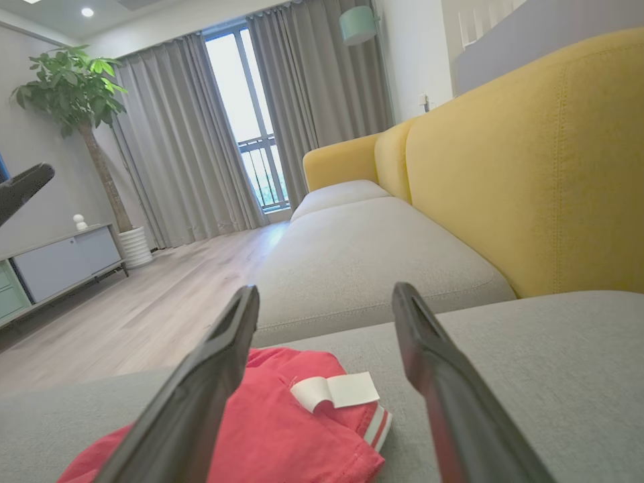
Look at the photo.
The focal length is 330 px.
Pixel (424,119) is at a depth of 1.25 metres.
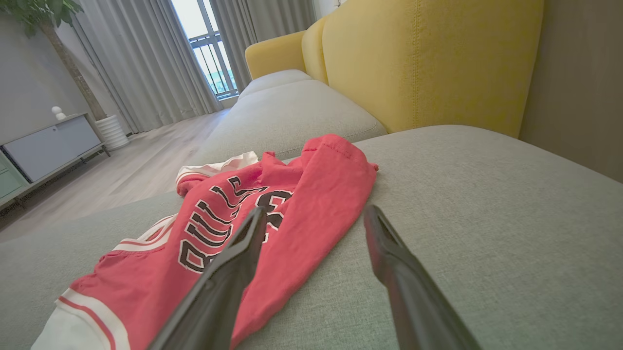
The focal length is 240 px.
Pixel (510,122) is at a depth of 0.57 metres.
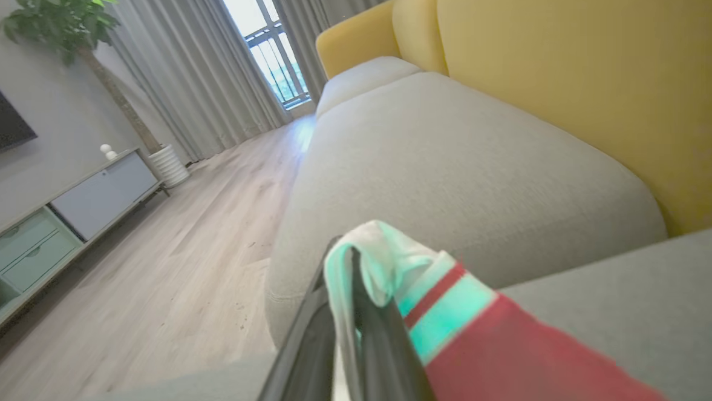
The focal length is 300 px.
Pixel (112,297) is at a depth of 1.38 metres.
